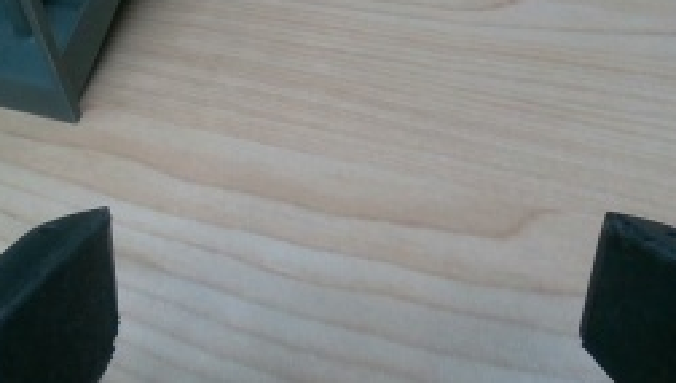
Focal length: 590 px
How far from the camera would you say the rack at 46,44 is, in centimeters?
15.0 cm
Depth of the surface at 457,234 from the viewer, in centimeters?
15.2 cm
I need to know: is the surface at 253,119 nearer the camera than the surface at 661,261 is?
nope
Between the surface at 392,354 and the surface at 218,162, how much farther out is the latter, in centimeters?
3.4 cm
